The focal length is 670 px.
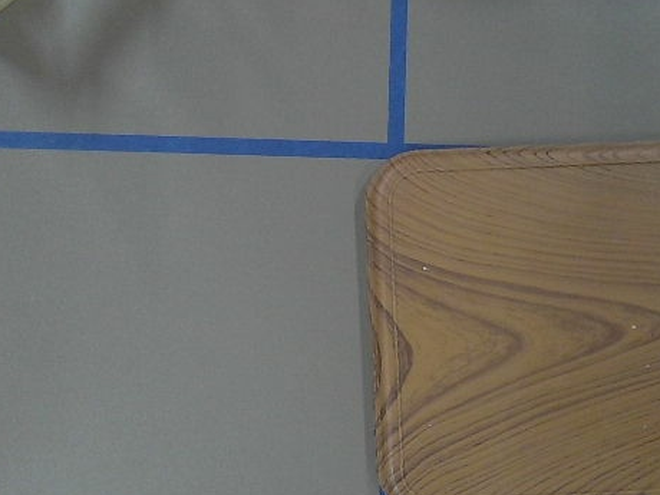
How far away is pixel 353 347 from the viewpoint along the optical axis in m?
0.397

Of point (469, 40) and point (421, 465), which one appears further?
point (469, 40)

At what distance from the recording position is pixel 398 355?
1.271ft

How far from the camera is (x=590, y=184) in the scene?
1.287 ft

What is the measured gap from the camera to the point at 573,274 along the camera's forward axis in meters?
0.389

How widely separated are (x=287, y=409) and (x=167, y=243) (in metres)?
0.123

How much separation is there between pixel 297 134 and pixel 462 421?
0.197 meters

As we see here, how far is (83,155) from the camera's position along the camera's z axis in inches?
16.12

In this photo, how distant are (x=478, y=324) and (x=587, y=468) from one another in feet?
0.348

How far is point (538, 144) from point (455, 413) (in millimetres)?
170

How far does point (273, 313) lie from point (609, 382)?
0.203 meters

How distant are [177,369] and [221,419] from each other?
0.131 ft

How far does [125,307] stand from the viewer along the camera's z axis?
402 millimetres

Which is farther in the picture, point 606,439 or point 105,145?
point 105,145

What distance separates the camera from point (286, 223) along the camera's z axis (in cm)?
40.4

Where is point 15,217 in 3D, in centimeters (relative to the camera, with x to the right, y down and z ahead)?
(-18.8, -1.8, 40.7)

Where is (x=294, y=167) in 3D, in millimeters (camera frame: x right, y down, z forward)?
(-21, -48, 407)

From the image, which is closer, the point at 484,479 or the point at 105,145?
the point at 484,479

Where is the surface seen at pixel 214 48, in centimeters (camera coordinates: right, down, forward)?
(-6.9, -12.0, 41.3)

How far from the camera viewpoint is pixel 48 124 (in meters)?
0.411

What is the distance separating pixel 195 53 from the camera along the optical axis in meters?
0.413
